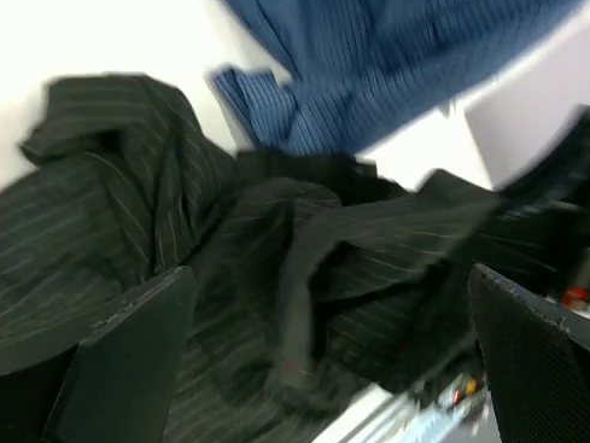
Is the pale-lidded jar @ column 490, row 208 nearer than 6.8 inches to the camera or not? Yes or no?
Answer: I can't see the pale-lidded jar here.
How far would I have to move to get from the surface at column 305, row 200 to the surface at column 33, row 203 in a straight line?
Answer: About 8.1 inches.
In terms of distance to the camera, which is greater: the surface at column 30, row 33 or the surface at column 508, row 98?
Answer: the surface at column 508, row 98
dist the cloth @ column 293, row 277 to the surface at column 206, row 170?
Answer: About 6.6 inches.
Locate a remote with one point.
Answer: I can't tell, because I don't see any remote.
